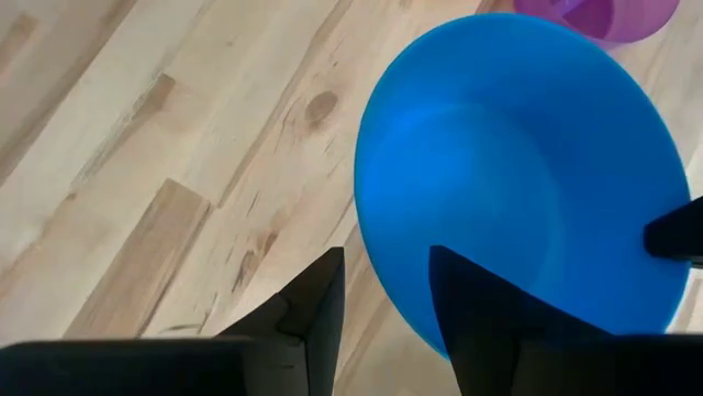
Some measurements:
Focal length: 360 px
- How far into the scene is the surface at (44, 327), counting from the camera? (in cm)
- About 23.7cm.
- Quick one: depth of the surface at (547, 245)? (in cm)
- About 15.7cm.
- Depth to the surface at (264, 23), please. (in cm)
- About 27.2cm.
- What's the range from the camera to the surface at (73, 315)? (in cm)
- About 24.0cm.
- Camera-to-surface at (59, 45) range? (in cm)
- About 25.2cm.
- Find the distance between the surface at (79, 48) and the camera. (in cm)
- About 25.3cm.
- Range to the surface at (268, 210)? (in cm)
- About 26.1cm.
